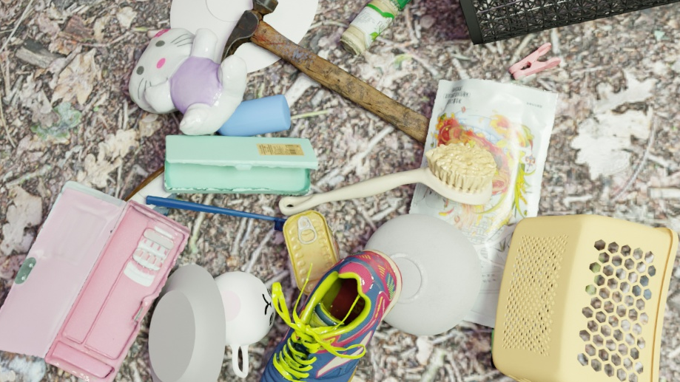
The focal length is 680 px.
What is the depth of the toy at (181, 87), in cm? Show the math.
Edge pixels: (144, 50), (238, 107)
Physical span ≈ 14.7 cm
Apparent span = sqrt((238 - 144)^2 + (107 - 50)^2) = 110 px
Depth = focal length * physical span / apparent span = 680 * 14.7 / 110 = 90.9 cm
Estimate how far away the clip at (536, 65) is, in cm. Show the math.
Edge pixels: (509, 73), (551, 45)
Physical span ≈ 6.1 cm
Apparent span = sqrt((551 - 509)^2 + (73 - 45)^2) = 50 px
Depth = focal length * physical span / apparent span = 680 * 6.1 / 50 = 83.0 cm
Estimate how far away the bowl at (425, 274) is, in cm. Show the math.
Edge pixels: (419, 214), (419, 336)
Physical span ≈ 13.5 cm
Apparent span = 336 - 214 = 122 px
Depth = focal length * physical span / apparent span = 680 * 13.5 / 122 = 75.2 cm
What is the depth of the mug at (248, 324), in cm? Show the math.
Edge pixels: (228, 272), (245, 378)
Physical span ≈ 12.8 cm
Apparent span = sqrt((245 - 228)^2 + (378 - 272)^2) = 107 px
Depth = focal length * physical span / apparent span = 680 * 12.8 / 107 = 81.3 cm
